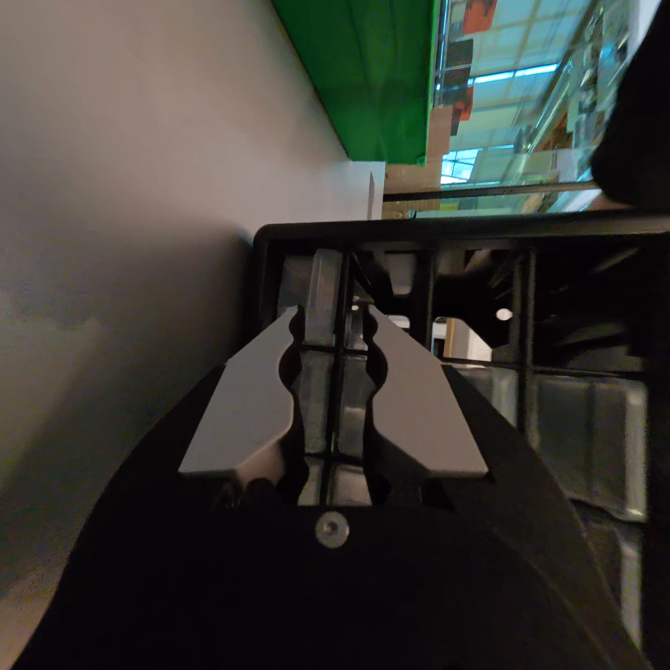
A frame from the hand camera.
Q1. quick check: the spot at [105, 40] or the spot at [429, 216] closer to cam?
A1. The spot at [105, 40]

Q2. Guess how far the spot at [59, 277] is from the lens. Measure in centimetres.
A2. 9 centimetres

Q3. Taking the spot at [343, 98] as the reference, how far behind it is the spot at [525, 15] in depth in centimetres?
A3. 356 centimetres

Q4. Compute the depth of the spot at [287, 4] in camera coordinates. Measure in centimetres.
A4. 18 centimetres

Q5. Give me the range from the camera to the spot at [234, 388]. Measure in centimetres.
A5. 8 centimetres

Q6. Please determine how far apart the spot at [234, 388] and the spot at [429, 216] are. Measure in centimetres.
A6. 524 centimetres

